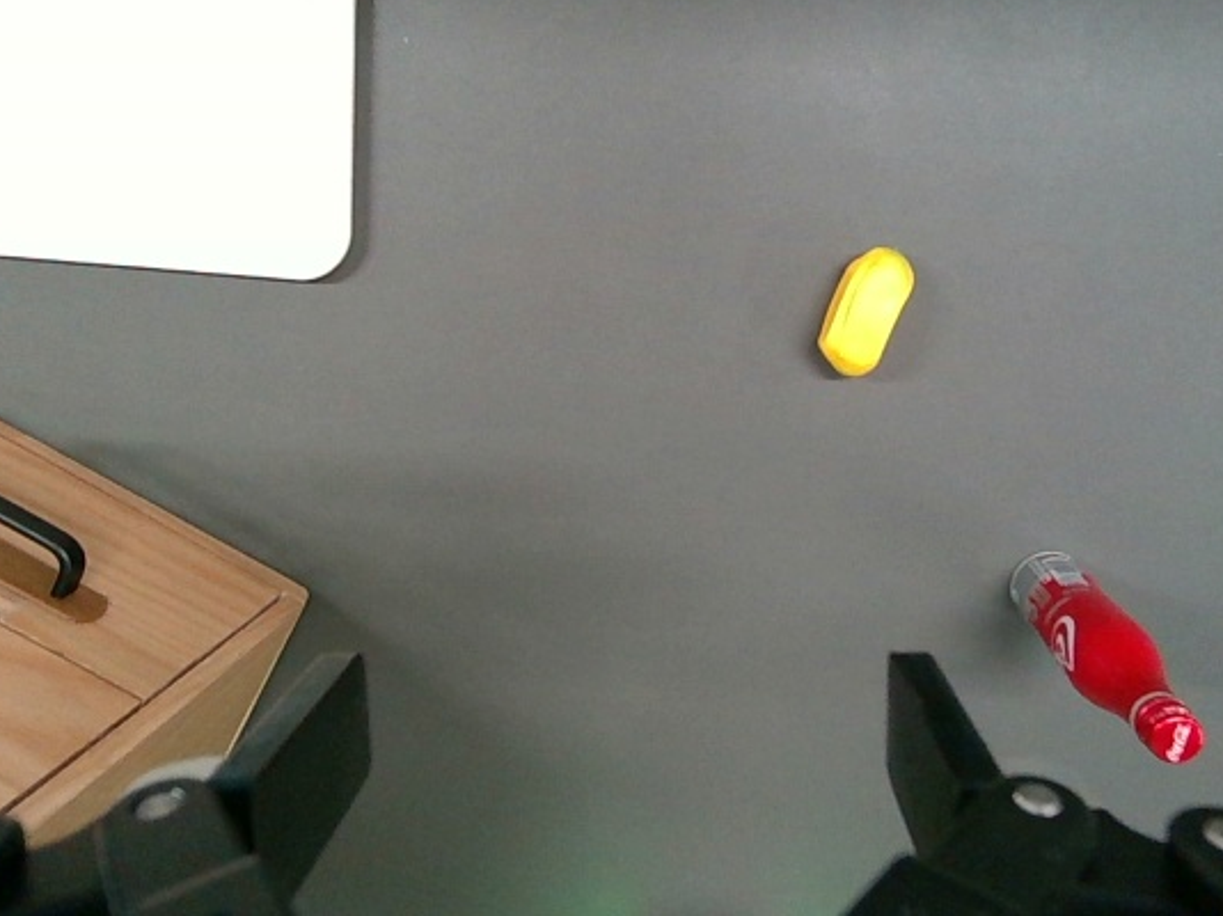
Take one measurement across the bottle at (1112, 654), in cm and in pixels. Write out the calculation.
Actual size ~ 4.9 cm
Edges: (1078, 689), (1140, 627)
Size in pixels = sqrt((1140 - 1078)**2 + (689 - 627)**2) = 88 px
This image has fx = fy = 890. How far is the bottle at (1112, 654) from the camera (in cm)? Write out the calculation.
Depth = focal length * actual size / size in pixels = 890 * 4.9 / 88 = 49.6 cm
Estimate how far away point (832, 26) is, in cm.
55.7
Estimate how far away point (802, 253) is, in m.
0.581
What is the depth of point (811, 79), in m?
0.563
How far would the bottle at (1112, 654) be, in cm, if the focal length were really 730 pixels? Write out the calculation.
Depth = focal length * actual size / size in pixels = 730 * 4.9 / 88 = 40.6 cm
